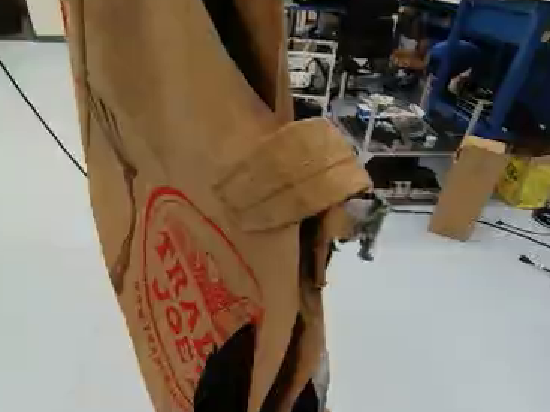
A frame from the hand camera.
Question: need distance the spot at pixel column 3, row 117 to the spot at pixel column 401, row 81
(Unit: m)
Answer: 3.956 meters

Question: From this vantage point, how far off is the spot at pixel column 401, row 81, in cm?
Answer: 439.4 centimeters

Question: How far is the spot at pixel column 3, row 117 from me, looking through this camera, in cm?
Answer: 307.6 centimeters

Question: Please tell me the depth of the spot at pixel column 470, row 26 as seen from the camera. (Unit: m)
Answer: 2.205 meters

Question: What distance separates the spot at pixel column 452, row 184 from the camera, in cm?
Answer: 181.3 centimeters

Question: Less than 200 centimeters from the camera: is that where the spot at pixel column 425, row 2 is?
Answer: no

